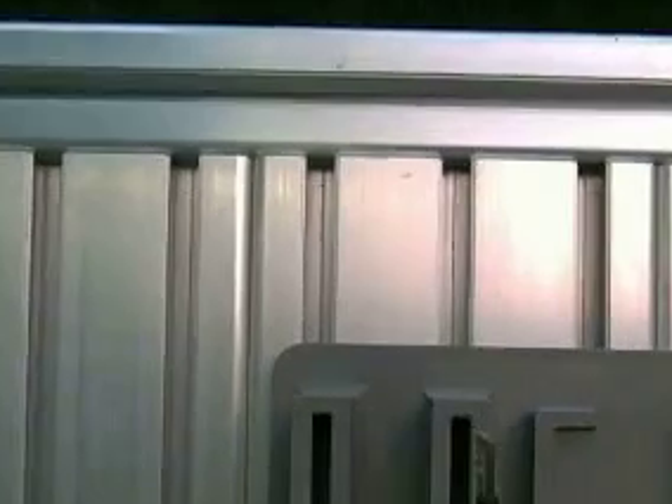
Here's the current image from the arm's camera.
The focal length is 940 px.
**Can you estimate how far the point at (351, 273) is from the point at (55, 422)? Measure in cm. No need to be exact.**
9 cm

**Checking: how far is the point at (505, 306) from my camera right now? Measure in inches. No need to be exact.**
10 in

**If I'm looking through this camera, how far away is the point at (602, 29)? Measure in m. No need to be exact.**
1.08 m

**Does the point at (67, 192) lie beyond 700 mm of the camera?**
No

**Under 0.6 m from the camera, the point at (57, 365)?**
Yes

